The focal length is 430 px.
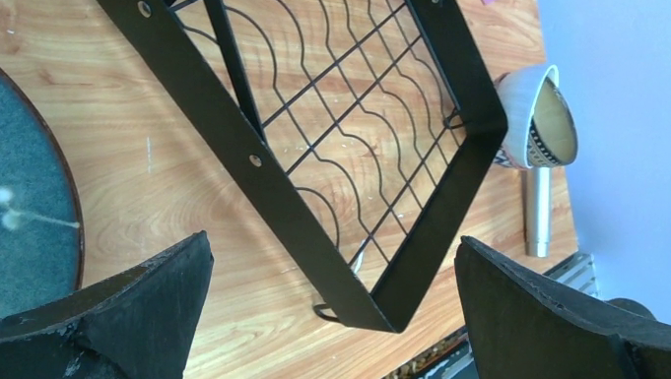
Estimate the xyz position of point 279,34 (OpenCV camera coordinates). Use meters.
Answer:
(-0.045, -0.124, 0.343)

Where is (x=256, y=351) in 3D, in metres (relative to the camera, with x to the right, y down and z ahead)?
(-0.055, 0.113, 0.296)

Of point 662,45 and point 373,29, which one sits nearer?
point 373,29

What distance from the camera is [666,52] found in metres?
0.682

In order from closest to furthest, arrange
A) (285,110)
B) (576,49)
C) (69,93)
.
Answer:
(69,93) < (285,110) < (576,49)

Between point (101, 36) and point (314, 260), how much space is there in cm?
18.9

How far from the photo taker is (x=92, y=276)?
233 mm

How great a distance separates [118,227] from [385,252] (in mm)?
233

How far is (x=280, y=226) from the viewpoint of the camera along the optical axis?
28.4 cm

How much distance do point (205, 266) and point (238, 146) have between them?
0.120 meters

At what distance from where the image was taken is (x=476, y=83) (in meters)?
0.446

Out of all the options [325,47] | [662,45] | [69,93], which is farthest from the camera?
[662,45]

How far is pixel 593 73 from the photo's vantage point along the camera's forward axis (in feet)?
2.484

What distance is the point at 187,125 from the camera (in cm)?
28.1

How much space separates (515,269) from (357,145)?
0.956 ft

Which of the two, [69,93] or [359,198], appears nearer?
[69,93]

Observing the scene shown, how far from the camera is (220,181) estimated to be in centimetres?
29.3

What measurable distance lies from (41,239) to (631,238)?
2.850ft

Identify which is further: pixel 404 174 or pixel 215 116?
pixel 404 174

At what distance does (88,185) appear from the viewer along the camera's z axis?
237 mm

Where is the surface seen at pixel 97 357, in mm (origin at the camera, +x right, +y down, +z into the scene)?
(-43, 30, 75)

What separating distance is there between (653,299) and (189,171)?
0.827 m

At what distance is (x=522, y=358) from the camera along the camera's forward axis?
9.6 centimetres
